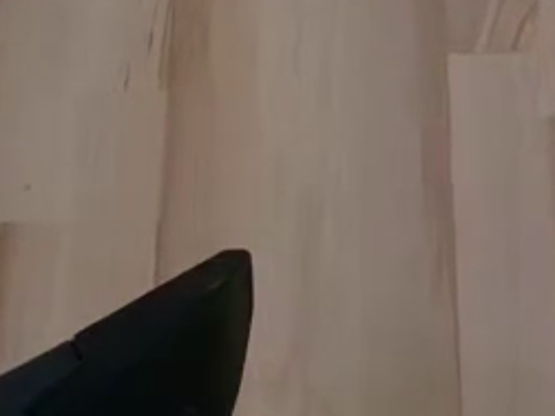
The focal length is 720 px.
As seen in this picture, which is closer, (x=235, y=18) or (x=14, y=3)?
(x=235, y=18)

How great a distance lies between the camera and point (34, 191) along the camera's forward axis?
36.7cm

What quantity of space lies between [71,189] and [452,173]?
18.3 centimetres

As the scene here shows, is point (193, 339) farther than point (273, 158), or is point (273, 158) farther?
point (273, 158)

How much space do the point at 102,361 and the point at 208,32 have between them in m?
0.313

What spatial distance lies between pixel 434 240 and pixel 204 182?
0.370 feet

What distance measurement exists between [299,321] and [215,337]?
9.41 inches

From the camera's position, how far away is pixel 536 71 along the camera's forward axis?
332 millimetres

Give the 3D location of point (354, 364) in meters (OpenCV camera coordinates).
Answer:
(0.035, 0.069, 0.320)

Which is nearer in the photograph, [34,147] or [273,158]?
[273,158]

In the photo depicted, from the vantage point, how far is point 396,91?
13.50 inches

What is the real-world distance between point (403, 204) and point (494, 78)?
0.077 m

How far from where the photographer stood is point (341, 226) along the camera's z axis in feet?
1.097

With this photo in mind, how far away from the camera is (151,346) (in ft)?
0.250

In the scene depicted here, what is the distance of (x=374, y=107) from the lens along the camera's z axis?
0.343 m

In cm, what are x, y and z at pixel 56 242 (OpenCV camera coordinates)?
(-10.2, 1.5, 35.9)

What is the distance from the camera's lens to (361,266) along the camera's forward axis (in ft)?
1.079

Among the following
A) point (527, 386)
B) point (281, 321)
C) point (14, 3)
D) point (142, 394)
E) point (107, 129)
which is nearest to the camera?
point (142, 394)

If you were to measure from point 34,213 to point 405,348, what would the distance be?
7.39 inches

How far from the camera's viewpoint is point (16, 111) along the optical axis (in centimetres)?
37.8

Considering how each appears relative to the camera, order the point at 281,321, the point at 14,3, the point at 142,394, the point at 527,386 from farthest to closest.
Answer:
1. the point at 14,3
2. the point at 281,321
3. the point at 527,386
4. the point at 142,394

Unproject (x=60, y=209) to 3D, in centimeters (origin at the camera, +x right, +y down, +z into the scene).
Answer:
(-10.1, 0.0, 36.2)

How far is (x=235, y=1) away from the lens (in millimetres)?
369
